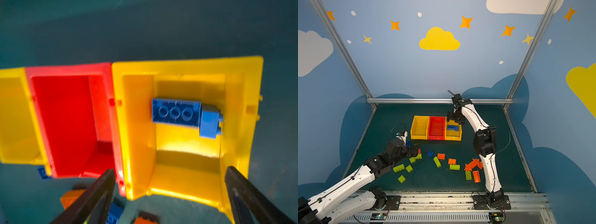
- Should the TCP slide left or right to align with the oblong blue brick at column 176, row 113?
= right
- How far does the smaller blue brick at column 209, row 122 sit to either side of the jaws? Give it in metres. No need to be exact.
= right by 0.05
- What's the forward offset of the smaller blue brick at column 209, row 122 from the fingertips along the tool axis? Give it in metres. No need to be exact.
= 0.06
